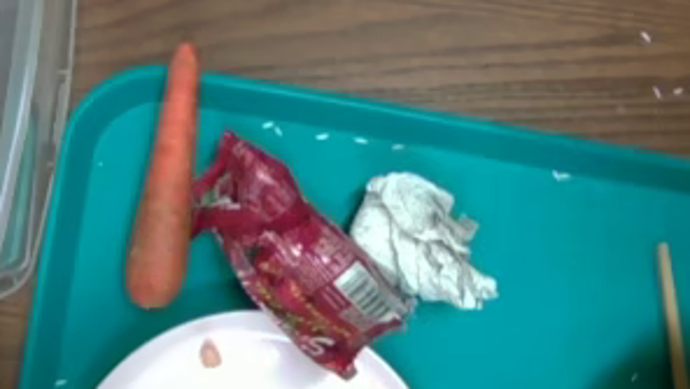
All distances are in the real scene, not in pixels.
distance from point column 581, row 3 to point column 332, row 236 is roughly 20.0 centimetres
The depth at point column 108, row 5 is 39.7 centimetres.
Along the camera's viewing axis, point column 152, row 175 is 36.1 centimetres out.
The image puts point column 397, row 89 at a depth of 41.5 centimetres.
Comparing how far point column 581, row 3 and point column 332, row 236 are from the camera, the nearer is point column 332, row 236.
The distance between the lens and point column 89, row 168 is 37.8 centimetres.
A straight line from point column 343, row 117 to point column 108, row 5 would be 13.4 centimetres long.
